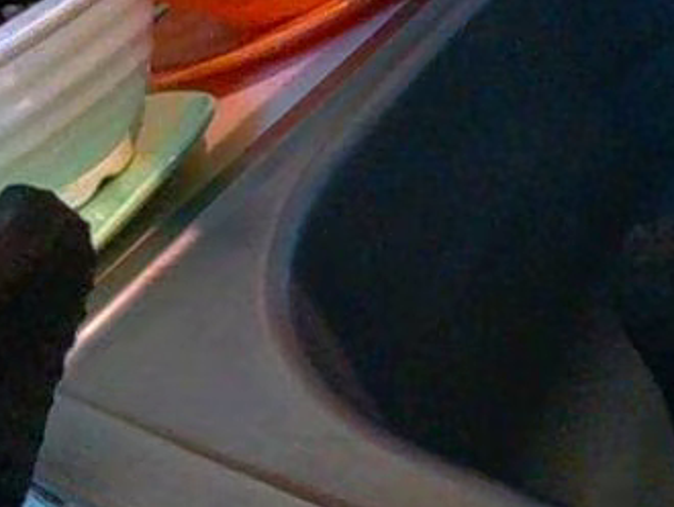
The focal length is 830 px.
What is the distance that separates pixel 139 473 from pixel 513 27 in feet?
0.783

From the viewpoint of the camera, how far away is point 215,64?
36.4 centimetres

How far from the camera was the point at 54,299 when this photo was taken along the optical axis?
3.53 inches

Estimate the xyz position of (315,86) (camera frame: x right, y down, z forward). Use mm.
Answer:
(-8, -62, 300)

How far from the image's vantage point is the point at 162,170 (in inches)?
10.57

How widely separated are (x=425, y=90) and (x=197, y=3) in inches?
5.27

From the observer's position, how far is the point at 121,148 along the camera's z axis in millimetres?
309

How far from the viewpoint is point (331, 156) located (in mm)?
263

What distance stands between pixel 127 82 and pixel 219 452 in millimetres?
176

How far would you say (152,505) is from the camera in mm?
155

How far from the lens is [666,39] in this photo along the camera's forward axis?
1.211 feet

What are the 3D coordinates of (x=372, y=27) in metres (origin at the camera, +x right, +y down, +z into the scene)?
(0.015, -0.096, 0.343)

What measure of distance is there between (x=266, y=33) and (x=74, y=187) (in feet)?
0.474

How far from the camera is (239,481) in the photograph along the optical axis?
15.1 cm

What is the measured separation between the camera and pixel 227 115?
0.327 meters

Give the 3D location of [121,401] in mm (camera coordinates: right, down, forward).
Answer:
(-49, 33, 190)
